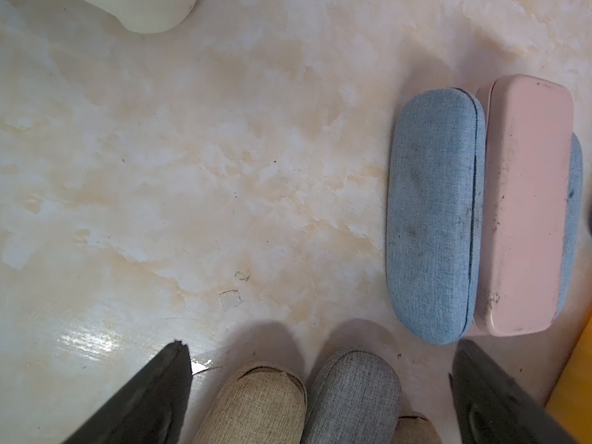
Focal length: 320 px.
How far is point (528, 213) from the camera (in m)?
0.209
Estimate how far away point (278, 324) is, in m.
0.218
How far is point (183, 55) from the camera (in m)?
0.193
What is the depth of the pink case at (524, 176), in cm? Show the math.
True size ≈ 15.7 cm
Edge pixels: (521, 333), (526, 76)
Size in the image = √((526 - 521)² + (333 - 76)²) = 257 px
Depth = focal length × true size / size in the image = 320 × 15.7 / 257 = 19.5 cm
